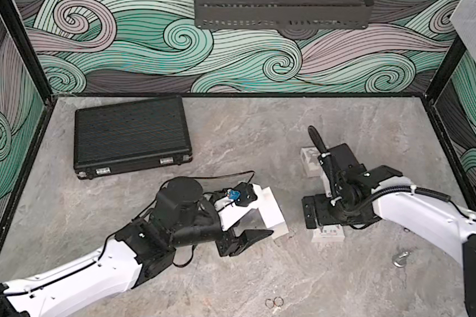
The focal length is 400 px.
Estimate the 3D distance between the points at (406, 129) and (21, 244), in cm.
105.6
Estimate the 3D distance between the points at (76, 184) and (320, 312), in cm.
65.2
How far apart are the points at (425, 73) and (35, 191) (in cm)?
115.4
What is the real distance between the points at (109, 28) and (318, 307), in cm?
86.5
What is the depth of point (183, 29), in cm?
111.0
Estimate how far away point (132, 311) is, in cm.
83.7
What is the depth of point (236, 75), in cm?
122.0
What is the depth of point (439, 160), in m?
1.087
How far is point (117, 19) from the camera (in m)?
1.078
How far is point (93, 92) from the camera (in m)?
1.265
